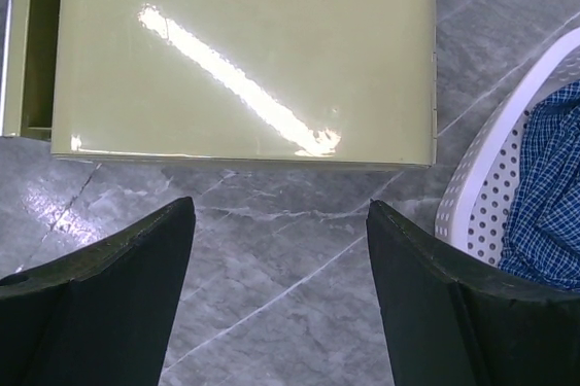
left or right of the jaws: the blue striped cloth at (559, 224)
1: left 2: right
2

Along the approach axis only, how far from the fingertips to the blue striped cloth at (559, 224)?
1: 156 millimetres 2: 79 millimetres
2

